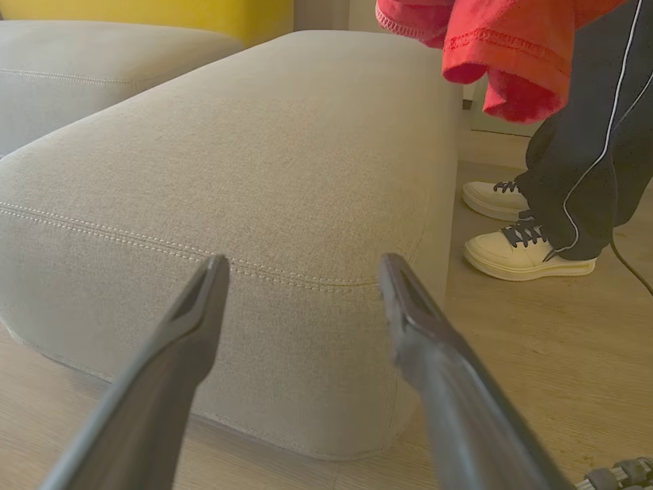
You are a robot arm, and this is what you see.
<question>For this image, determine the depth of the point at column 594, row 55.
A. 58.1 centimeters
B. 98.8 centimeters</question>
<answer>A</answer>
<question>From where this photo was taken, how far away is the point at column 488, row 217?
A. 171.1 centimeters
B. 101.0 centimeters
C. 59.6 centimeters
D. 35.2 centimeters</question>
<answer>B</answer>
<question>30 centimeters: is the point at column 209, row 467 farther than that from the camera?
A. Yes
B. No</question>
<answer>A</answer>
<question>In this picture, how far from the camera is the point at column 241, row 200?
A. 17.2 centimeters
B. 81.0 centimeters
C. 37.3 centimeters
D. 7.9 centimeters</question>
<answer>C</answer>
